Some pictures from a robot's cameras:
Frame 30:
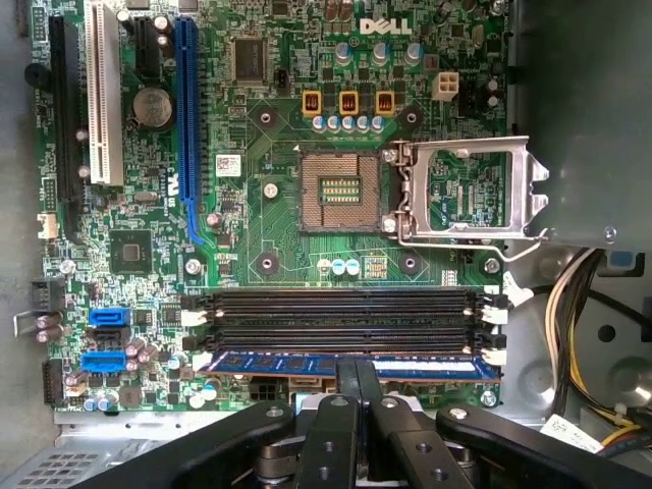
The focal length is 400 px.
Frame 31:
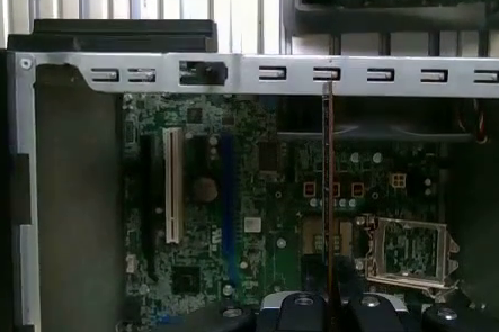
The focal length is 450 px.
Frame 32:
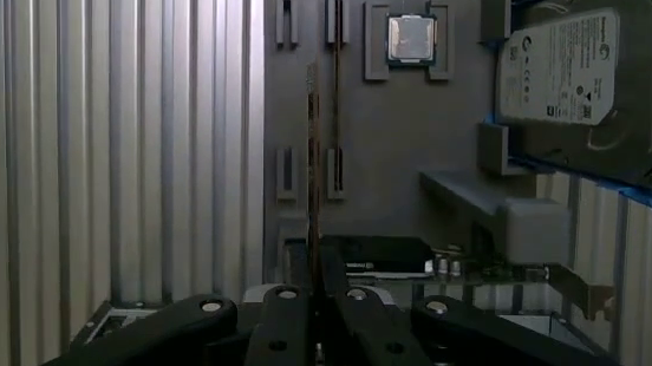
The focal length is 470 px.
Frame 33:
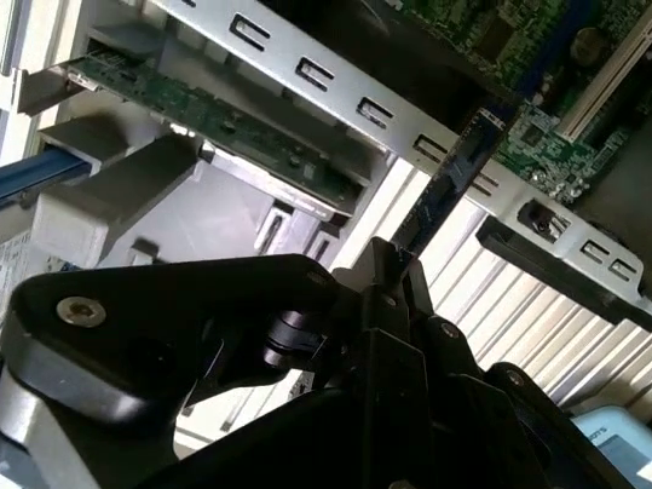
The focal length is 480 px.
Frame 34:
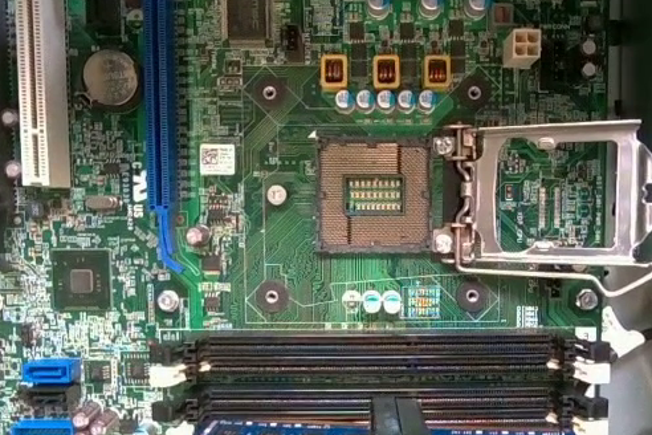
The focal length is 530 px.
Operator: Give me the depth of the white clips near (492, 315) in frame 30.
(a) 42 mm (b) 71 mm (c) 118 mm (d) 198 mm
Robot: (d) 198 mm
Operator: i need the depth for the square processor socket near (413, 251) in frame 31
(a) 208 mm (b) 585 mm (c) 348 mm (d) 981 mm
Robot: (c) 348 mm
